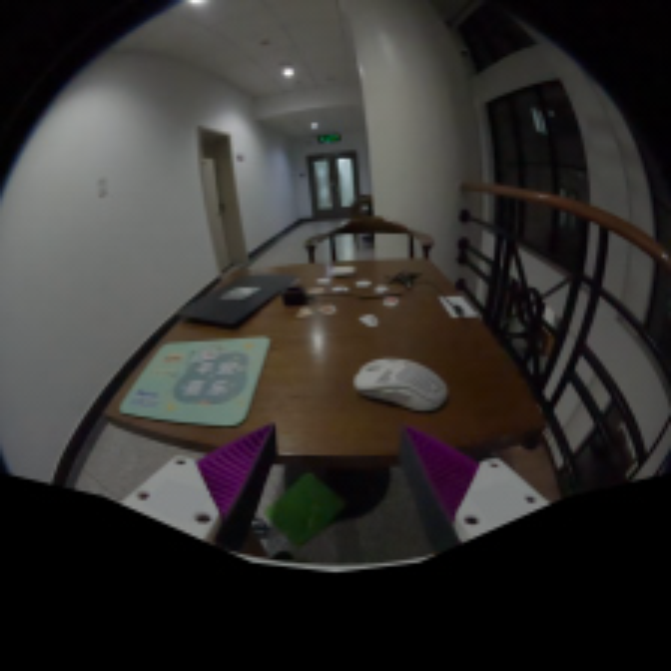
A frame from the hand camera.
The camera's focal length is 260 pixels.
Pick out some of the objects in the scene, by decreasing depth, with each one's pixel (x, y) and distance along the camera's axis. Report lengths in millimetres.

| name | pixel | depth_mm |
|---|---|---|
| wooden chair | [372, 223] | 1405 |
| green square object | [307, 507] | 814 |
| black laptop | [232, 304] | 621 |
| small black box | [295, 295] | 594 |
| light green mouse pad | [202, 381] | 385 |
| white computer mouse | [408, 384] | 309 |

